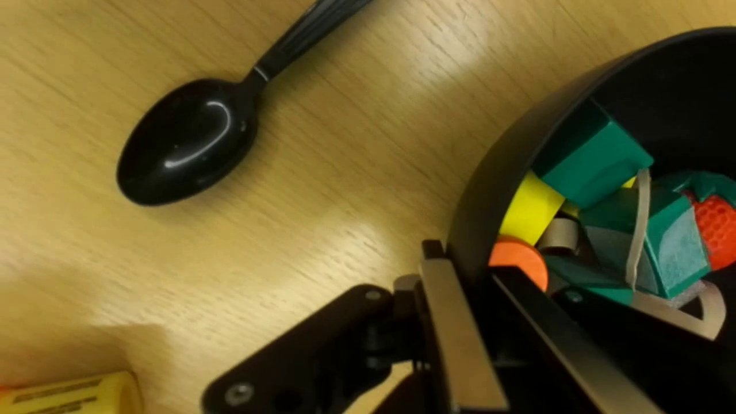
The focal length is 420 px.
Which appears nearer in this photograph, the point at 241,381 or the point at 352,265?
the point at 241,381

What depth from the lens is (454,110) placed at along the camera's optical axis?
18.6 centimetres

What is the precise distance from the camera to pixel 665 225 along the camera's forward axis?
0.16 metres

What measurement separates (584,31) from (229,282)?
7.62 inches

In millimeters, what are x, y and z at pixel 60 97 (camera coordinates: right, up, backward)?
(-118, 43, -162)

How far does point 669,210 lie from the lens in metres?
0.16

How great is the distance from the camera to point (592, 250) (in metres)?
0.19

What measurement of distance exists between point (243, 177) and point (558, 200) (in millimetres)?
136

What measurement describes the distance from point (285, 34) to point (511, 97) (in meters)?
0.10

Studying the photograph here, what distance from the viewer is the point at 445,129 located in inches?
7.40

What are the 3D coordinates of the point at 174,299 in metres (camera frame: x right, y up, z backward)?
(-0.089, -0.041, -0.193)

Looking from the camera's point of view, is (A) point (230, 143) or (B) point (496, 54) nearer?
(A) point (230, 143)

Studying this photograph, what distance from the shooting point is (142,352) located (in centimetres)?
19.8

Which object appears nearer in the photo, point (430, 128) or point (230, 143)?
point (230, 143)

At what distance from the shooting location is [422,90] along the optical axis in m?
0.18

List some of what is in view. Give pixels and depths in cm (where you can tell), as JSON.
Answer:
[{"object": "orange disc", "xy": [517, 256]}, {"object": "black spoon", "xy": [184, 144], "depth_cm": 15.4}]

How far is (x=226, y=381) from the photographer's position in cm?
8.4

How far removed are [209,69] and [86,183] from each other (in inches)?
2.72
